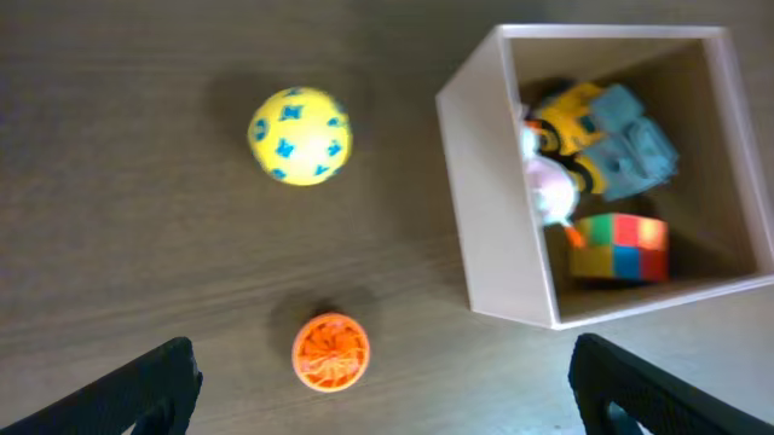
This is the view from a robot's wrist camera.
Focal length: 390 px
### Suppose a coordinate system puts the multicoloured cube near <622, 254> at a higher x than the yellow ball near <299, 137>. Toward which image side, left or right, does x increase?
right

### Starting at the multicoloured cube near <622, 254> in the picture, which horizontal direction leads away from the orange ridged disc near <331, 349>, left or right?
right

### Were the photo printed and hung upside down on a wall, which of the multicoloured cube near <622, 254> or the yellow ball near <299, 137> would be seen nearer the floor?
the yellow ball

